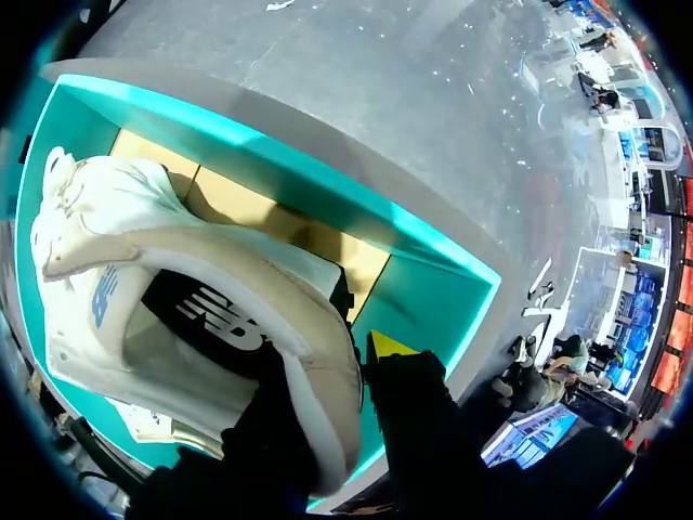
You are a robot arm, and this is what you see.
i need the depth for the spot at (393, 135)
108.4 cm
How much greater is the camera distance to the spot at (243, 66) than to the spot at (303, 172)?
72.2 cm
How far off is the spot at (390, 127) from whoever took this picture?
107.2 cm
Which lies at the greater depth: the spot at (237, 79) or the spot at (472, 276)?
the spot at (237, 79)
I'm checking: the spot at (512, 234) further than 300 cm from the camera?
nope
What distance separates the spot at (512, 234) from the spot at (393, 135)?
116.8 cm
